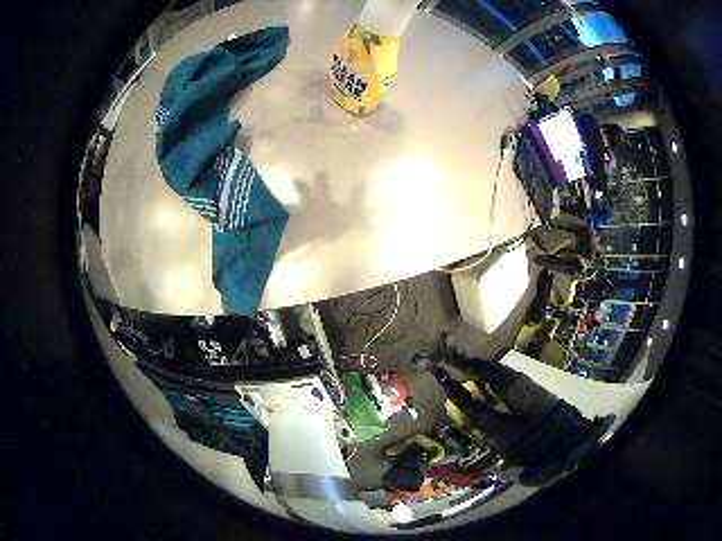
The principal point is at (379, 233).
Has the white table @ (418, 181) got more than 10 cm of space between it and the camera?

yes

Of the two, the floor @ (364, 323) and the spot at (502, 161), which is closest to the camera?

spot at (502, 161)

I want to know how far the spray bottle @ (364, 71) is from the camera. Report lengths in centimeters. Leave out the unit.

16.5

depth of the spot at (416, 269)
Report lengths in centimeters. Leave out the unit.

28.6

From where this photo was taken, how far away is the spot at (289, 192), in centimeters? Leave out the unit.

22.0

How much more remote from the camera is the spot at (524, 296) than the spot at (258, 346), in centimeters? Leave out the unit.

131.2

